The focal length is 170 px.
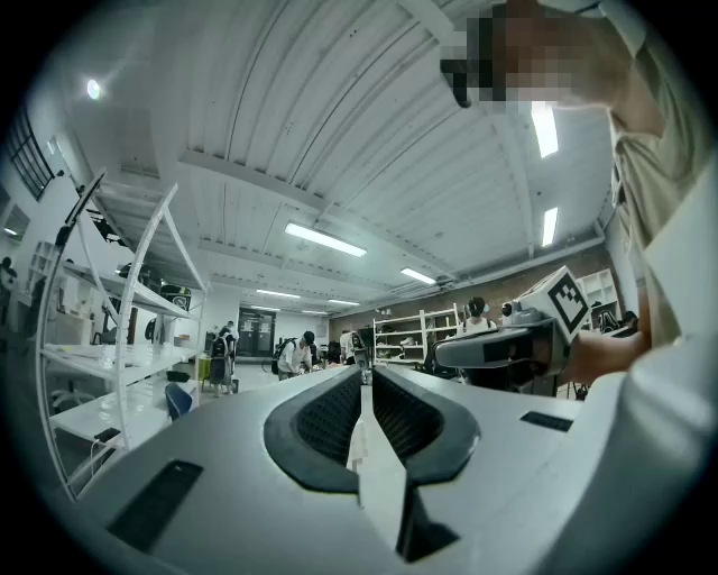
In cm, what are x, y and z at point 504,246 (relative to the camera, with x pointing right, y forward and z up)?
(299.2, 290.7, 82.5)

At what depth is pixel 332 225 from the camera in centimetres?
250.0

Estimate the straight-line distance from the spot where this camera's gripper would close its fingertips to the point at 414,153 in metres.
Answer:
1.942

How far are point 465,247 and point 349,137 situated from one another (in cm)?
290.9

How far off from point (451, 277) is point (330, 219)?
3.516 metres

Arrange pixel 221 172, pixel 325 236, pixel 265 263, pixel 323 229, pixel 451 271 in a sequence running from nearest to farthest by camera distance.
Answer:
1. pixel 221 172
2. pixel 325 236
3. pixel 323 229
4. pixel 265 263
5. pixel 451 271

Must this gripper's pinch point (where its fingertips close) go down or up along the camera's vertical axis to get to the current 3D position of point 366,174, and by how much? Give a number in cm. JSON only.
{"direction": "up", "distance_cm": 127.1}

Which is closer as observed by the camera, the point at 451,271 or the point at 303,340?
the point at 303,340

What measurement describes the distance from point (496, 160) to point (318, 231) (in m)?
2.264

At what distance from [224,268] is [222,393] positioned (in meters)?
3.062

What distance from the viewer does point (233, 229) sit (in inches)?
93.76

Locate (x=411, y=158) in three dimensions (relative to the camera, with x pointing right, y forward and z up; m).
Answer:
(0.501, 1.459, 1.295)

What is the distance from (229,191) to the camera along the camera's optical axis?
1654 mm

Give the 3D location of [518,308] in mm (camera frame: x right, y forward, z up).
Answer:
(227, 193, -33)

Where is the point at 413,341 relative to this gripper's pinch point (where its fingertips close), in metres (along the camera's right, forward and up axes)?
(1.555, 4.788, -1.662)

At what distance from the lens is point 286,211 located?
7.043ft

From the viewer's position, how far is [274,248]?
3065 millimetres

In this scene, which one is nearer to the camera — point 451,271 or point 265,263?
point 265,263

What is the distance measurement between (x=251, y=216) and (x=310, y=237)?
1023 mm

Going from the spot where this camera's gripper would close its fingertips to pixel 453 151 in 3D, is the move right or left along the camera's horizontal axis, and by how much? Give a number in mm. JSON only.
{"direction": "right", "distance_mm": 908}

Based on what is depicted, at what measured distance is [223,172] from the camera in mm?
1214

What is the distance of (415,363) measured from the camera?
443.0cm

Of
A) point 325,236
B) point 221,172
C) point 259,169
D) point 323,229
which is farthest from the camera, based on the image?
point 323,229

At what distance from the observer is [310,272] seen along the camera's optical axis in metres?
3.840

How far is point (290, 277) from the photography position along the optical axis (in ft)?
14.735

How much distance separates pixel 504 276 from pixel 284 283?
20.230ft

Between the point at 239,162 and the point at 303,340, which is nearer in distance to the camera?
the point at 239,162
